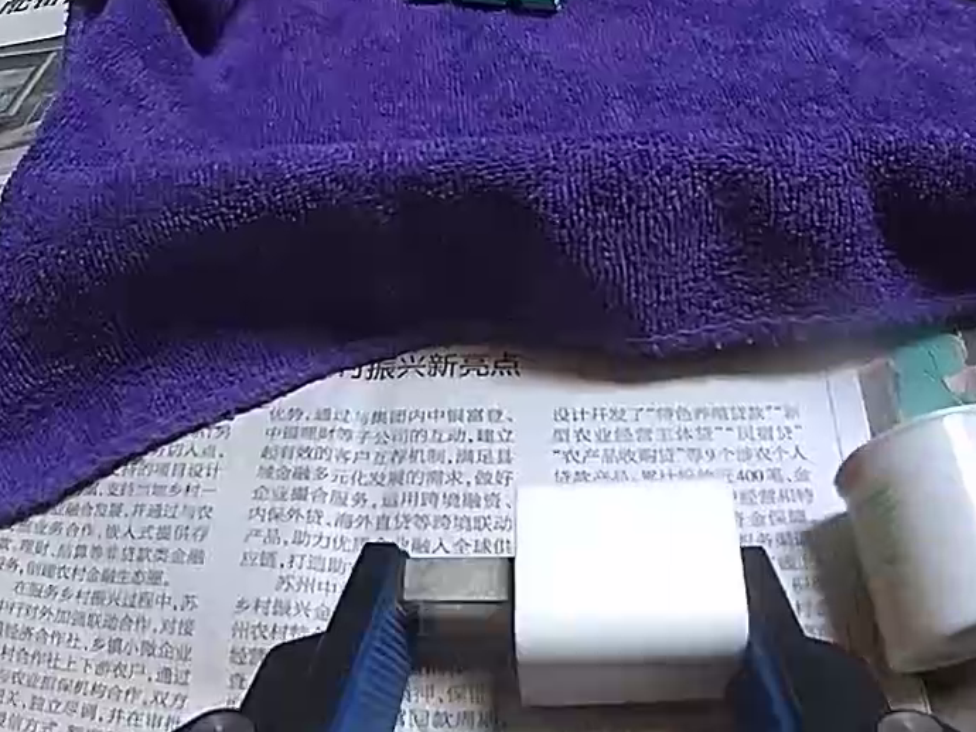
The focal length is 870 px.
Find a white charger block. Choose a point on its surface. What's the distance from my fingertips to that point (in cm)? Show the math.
Where the fingertips would meet: at (560, 576), depth ≈ 13.1 cm
White charger block: at (625, 592), depth ≈ 10.0 cm
Ahead = object depth − fingertip depth = 10.0 − 13.1 = -3.1 cm
Right of the fingertips ≈ 0.8 cm
Down from the fingertips ≈ -0.6 cm
Total distance = √(ahead² + right² + down²) = √((-3.1)² + 0.8² + (-0.6)²) = 3.3 cm
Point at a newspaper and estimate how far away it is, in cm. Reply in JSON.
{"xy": [37, 640], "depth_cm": 11.9}
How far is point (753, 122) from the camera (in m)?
0.194
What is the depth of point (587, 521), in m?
0.106
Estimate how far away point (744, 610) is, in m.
0.099
